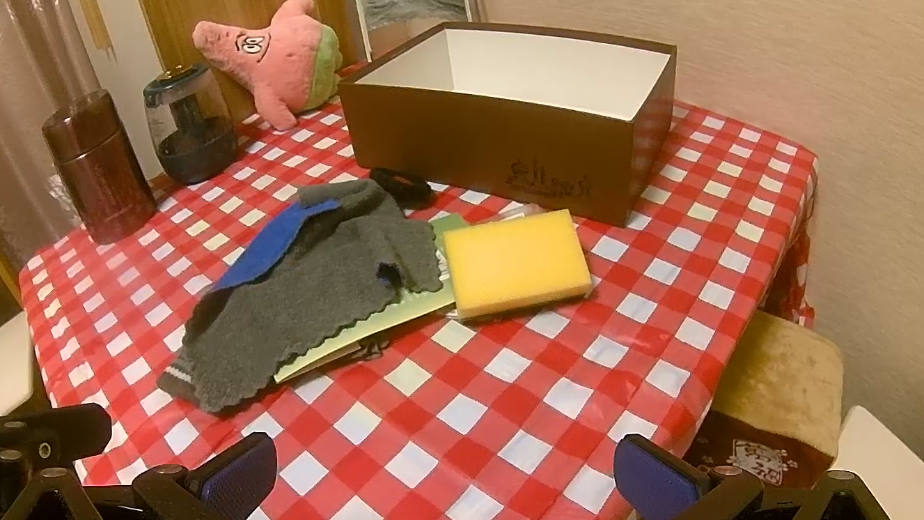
Question: If you covered the half of the photo that doesn't show the pink star plush, which half would stay visible, right or left?
Answer: left

Question: In a photo editor, should I drag the pink star plush right or left to bring it horizontally closer to the yellow sponge?
Answer: right

Question: Comparing closeness to the camera, which of these claims is accurate: the yellow sponge is nearer or the pink star plush is nearer?
Answer: the yellow sponge is nearer

